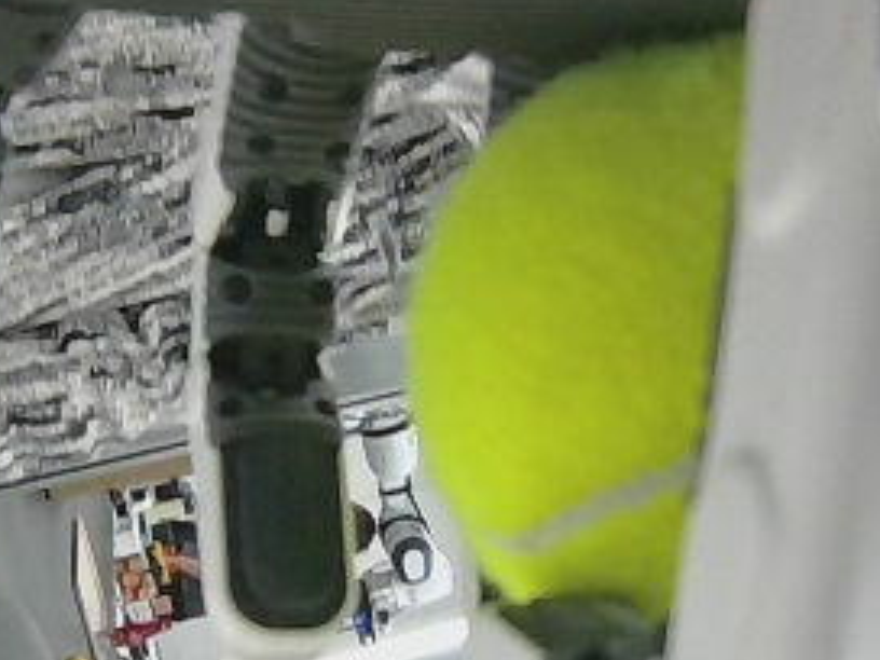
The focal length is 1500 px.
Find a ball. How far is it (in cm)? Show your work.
Location: (571, 279)
Edges: (526, 599), (595, 63)
Size in the image = sqrt((595 - 526)**2 + (599 - 63)**2) = 540 px
Real size ~ 3.7 cm
Distance from the camera = focal length * real size / size in the image = 1500 * 3.7 / 540 = 10.3 cm
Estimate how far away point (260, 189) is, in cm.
19.5
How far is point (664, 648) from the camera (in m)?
0.086
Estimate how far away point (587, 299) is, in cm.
9.7
